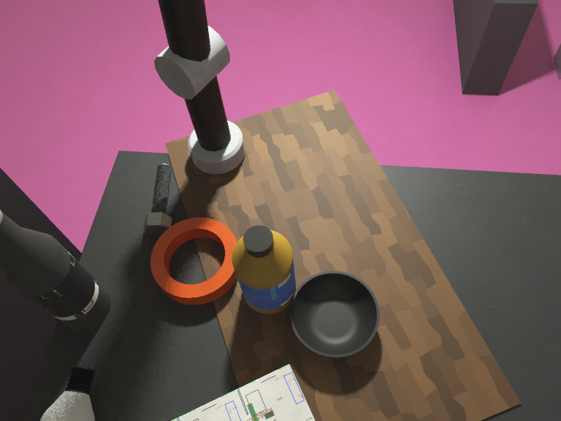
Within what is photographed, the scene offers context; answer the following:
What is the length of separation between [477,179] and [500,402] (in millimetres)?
287

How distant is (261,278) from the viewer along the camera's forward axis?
49.3 cm

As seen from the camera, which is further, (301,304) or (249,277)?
(301,304)

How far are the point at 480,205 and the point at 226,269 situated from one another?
339 mm

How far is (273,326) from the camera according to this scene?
56.6 cm

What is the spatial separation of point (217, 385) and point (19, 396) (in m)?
0.599

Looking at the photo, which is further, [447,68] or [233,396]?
[447,68]

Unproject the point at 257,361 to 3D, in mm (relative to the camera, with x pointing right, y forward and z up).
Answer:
(-27, 546, -171)

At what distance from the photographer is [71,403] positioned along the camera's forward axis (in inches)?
19.43

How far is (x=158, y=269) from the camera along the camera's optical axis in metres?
0.588

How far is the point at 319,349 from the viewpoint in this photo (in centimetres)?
52.6

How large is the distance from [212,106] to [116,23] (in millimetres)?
1502

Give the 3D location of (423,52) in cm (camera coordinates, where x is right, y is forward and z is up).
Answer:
(49.4, 166.9, 54.7)

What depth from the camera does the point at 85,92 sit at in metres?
1.676

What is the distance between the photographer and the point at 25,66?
1.768 m

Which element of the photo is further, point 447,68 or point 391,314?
point 447,68

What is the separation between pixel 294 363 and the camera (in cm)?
54.3
